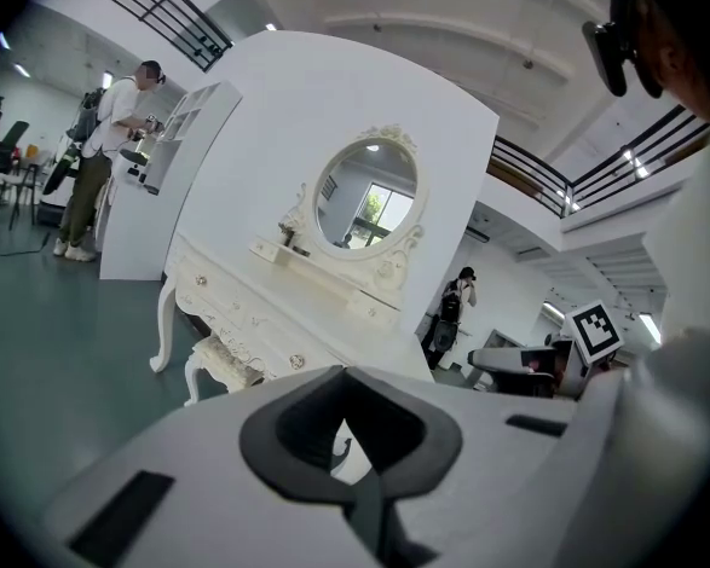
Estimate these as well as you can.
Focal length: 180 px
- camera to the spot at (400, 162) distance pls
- Estimated at 75.9 cm.
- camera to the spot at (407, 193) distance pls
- Estimated at 75.9 cm.
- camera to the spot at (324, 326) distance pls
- Estimated at 40.1 cm.
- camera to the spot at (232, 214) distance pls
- Estimated at 96.3 cm.
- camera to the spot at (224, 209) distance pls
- Estimated at 98.5 cm.
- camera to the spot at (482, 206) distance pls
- Estimated at 209.0 cm.
